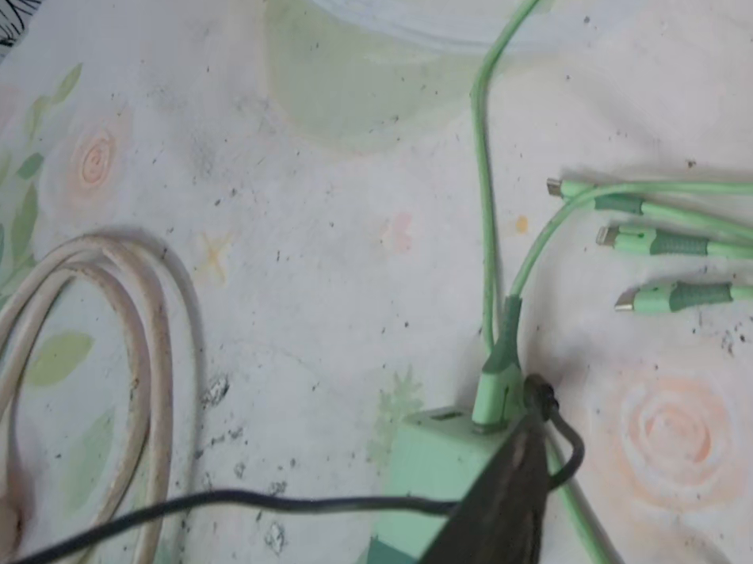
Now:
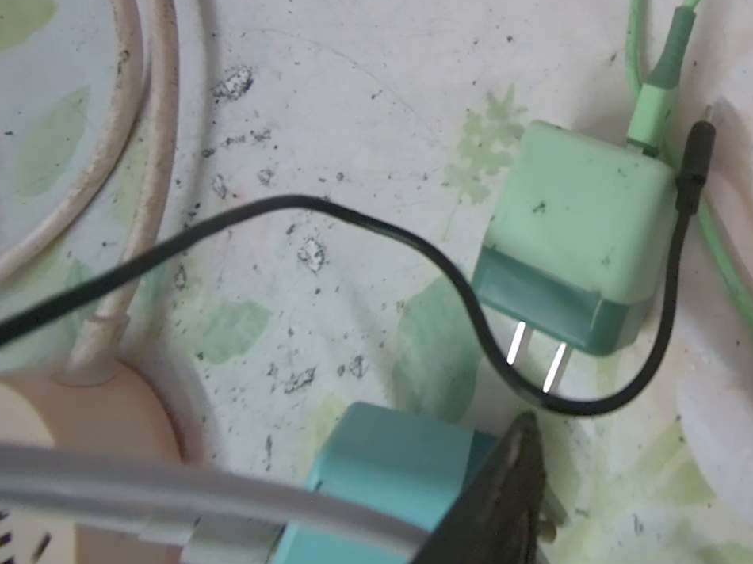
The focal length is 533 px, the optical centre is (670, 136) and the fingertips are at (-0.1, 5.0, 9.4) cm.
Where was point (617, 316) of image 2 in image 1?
out of view
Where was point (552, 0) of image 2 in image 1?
[434, 286]
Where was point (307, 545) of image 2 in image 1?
out of view
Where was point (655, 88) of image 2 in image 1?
[488, 375]
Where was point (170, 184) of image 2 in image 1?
[169, 488]
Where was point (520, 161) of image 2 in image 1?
[396, 454]
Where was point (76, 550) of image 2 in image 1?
out of view
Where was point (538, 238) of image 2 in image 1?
[407, 526]
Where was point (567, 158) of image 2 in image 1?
[423, 450]
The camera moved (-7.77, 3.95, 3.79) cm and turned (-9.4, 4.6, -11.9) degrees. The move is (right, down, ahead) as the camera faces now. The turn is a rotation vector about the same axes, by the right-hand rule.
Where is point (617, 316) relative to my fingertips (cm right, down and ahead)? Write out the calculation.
Match in image 1: out of view, so can't triangulate
Depth by eye ≈ 12.1 cm
Right of the camera ≈ -1.2 cm
Down from the camera ≈ 3.8 cm
From the fingertips = (right, down, depth) - fingertips = (-1.2, 3.8, 12.1) - (-0.1, 5.0, 9.4) = (-1.1, -1.2, 2.7) cm
Would closing now pinch that exact spot? no
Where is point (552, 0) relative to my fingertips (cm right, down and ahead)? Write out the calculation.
Match in image 1: (434, 286)
Lens distortion: small
With the camera's turn undone = (434, 286) rotated by (9.4, -4.6, 11.9) degrees = (370, 143)
Parallax in x = 370 - 552 = -182 px
Pixels from centre = 370 - 670 = -300 px
Depth = (focal length · move right - pixels from centre · move ahead) / parallax = (533 · (-7.77) - (-300) · 3.79) / (-182) = (-4141.41 - (-1137)) / (-182) = -3004.41 / (-182) = 16.5 cm
Right of the camera ≈ -3.7 cm
Down from the camera ≈ -4.0 cm
From the fingertips = (right, down, depth) - fingertips = (-3.7, -4.0, 16.5) - (-0.1, 5.0, 9.4) = (-3.6, -9.0, 7.1) cm
Would closing now pinch that exact spot? no
